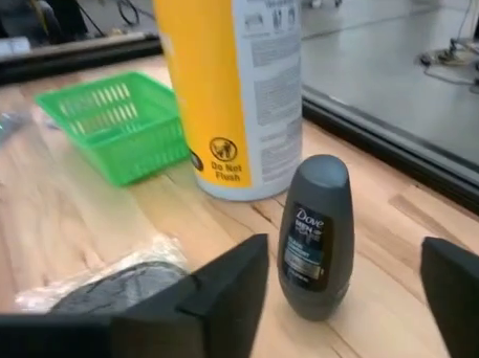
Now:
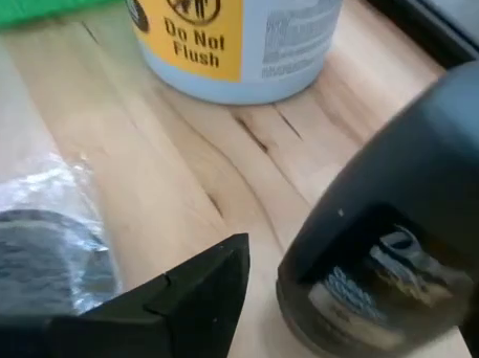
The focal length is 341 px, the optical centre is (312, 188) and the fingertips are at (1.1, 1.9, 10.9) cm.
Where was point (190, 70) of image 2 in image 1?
[225, 185]
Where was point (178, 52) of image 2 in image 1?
[218, 177]
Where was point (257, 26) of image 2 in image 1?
[256, 156]
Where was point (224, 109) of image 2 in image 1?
[246, 204]
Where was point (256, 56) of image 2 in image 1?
[258, 171]
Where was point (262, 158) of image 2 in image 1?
[268, 225]
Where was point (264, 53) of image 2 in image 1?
[262, 169]
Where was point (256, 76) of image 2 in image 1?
[260, 182]
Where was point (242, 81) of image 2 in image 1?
[253, 186]
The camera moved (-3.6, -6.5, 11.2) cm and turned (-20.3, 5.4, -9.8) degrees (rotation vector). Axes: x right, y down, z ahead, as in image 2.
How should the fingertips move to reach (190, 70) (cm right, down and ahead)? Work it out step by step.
Same point in image 1: (225, 185)
Lens distortion: small
Without the rotation = (225, 185) rotated by (20.3, -5.4, 9.8) degrees = (194, 37)
Disparity in y = 37 - 70 = -33 px
Pixels from centre = 37 - 188 = -151 px
Depth = (focal length * move down - pixels from centre * move ahead) / disparity = (341 * (-6.5) - (-151) * 11.2) / (-33) = (-2216.5 - (-1691.2)) / (-33) = -525.3 / (-33) = 15.9 cm
Right of the camera = (x - centre x) * depth / focal length = (190 - 312) * 15.9 / 341 = -5.7 cm
Down from the camera = (y - centre y) * depth / focal length = (70 - 188) * 15.9 / 341 = -5.5 cm
Offset = (right, down, depth) - fingertips = (-5.7, -5.5, 15.9) - (1.1, 1.9, 10.9) = (-6.8, -7.4, 5.0) cm
Would the fingertips close on that exact spot? no
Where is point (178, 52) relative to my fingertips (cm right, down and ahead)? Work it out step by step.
Same point in image 1: (218, 177)
Lens distortion: small
Without the rotation = (218, 177) rotated by (20.3, -5.4, 9.8) degrees = (187, 26)
Disparity in y = 26 - 52 = -26 px
Pixels from centre = 26 - 188 = -162 px
Depth = (focal length * move down - pixels from centre * move ahead) / disparity = (341 * (-6.5) - (-162) * 11.2) / (-26) = (-2216.5 - (-1814.4)) / (-26) = -402.1 / (-26) = 15.5 cm
Right of the camera = (x - centre x) * depth / focal length = (178 - 312) * 15.5 / 341 = -6.1 cm
Down from the camera = (y - centre y) * depth / focal length = (52 - 188) * 15.5 / 341 = -6.2 cm
Offset = (right, down, depth) - fingertips = (-6.1, -6.2, 15.5) - (1.1, 1.9, 10.9) = (-7.2, -8.1, 4.6) cm
Would the fingertips close on that exact spot? no
